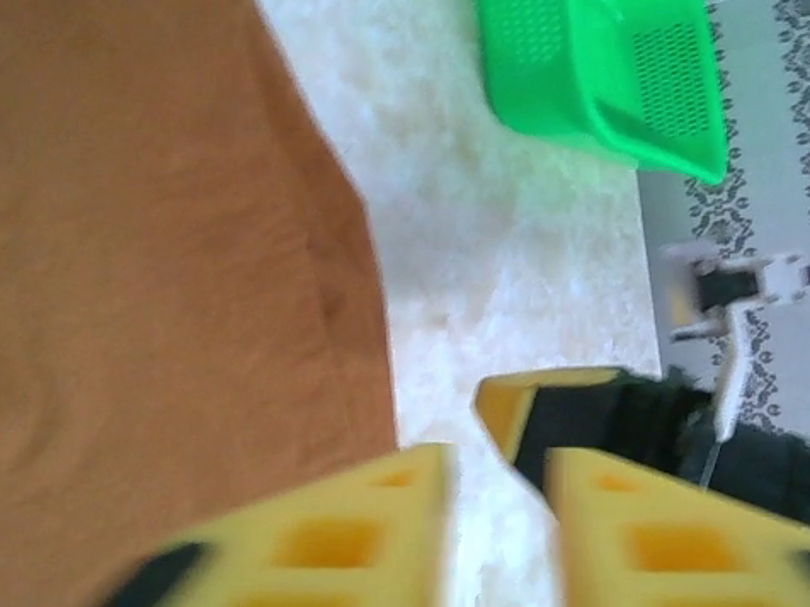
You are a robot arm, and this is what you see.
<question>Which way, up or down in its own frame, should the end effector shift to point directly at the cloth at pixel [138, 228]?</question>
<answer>down</answer>
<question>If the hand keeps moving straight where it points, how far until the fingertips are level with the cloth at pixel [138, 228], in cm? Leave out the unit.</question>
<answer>17.0</answer>
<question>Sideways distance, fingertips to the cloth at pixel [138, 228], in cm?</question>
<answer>14.8 to the left</answer>
